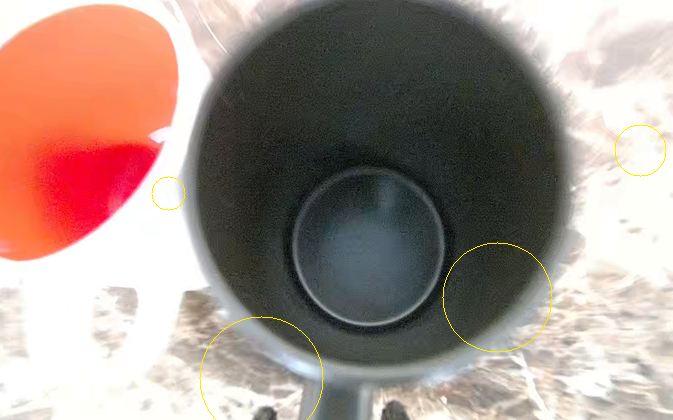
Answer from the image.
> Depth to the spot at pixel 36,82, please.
About 118 mm.
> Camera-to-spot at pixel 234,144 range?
About 86 mm.
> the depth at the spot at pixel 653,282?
About 145 mm.
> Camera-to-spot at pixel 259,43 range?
About 80 mm.
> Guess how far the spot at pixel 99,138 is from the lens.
About 144 mm.
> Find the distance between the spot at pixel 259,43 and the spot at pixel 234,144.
About 23 mm.
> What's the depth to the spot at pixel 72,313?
About 94 mm.
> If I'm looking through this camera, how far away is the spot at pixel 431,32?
About 81 mm.
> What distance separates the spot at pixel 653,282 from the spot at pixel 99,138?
About 246 mm.
